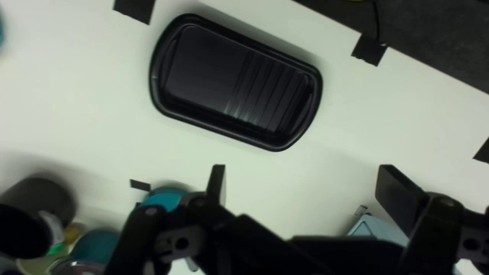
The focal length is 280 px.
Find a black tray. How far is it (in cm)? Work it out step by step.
Position in the image: (230, 86)
Endpoints: (154, 53), (311, 122)
Size in pixels = √((311 − 154)² + (122 − 53)²) = 171 px
Actual size ≈ 26.3 cm
Depth = focal length × actual size ÷ size in pixels = 280 × 26.3 ÷ 171 = 43.1 cm
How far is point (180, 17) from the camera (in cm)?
38.7
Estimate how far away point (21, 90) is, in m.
0.421
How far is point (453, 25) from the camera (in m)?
1.293
